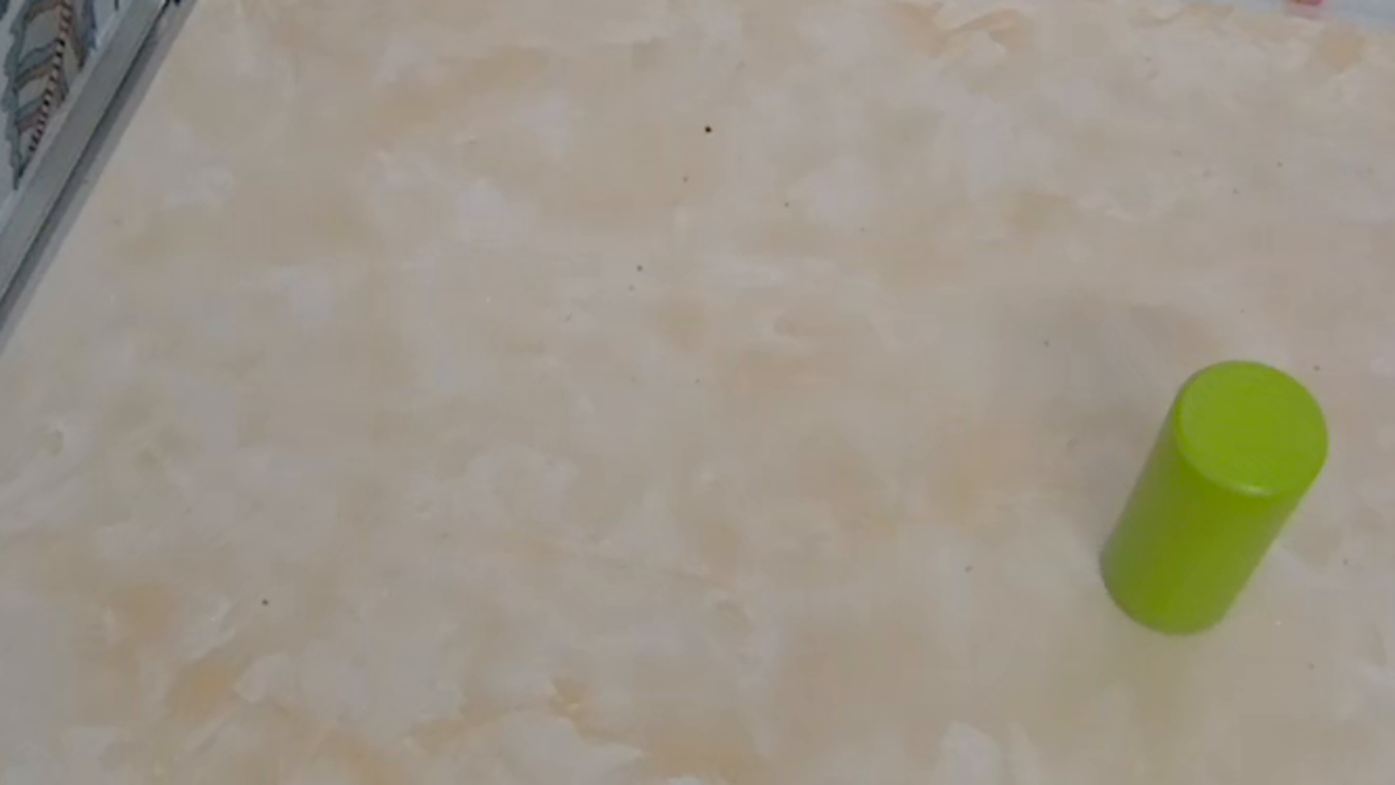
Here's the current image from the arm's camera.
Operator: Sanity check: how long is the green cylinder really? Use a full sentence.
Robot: The span of the green cylinder along its longest direction is 6.1 cm.
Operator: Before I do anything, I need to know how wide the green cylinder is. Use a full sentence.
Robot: Width-wise, the green cylinder comes in at 2.8 cm.
